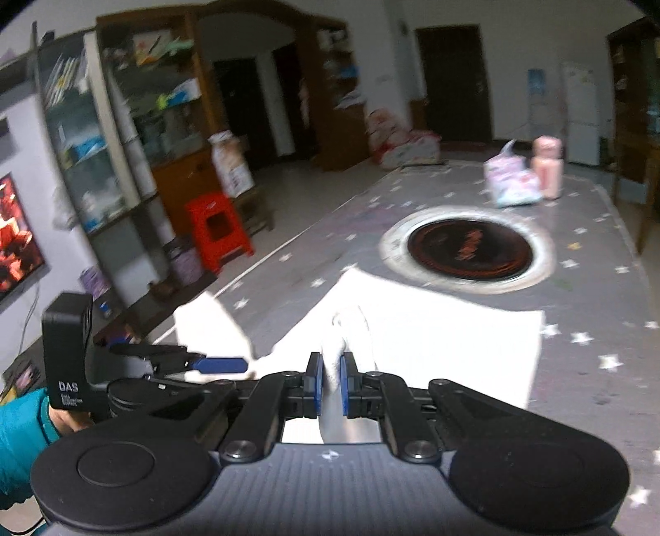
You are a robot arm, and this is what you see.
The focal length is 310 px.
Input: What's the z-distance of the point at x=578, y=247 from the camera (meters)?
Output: About 0.42 m.
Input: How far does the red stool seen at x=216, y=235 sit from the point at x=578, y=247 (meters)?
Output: Looks like 2.06 m.
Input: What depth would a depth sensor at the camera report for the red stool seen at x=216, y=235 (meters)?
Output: Estimated at 2.03 m.
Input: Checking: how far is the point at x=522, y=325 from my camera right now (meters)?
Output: Estimated at 0.31 m.
